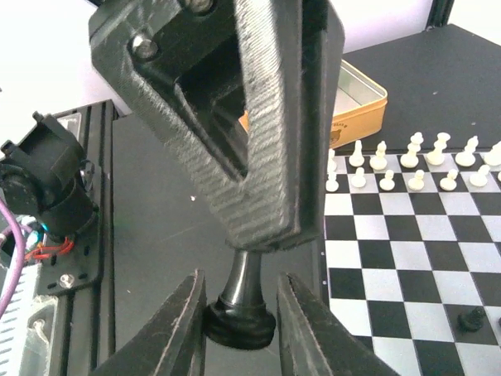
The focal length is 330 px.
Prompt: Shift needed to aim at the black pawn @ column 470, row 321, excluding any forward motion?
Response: 191 mm to the right; 149 mm down

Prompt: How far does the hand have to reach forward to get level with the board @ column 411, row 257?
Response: 179 mm

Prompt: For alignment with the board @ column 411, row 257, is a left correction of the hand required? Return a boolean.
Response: false

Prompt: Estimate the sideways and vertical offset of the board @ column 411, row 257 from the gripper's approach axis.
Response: 168 mm to the right; 135 mm down

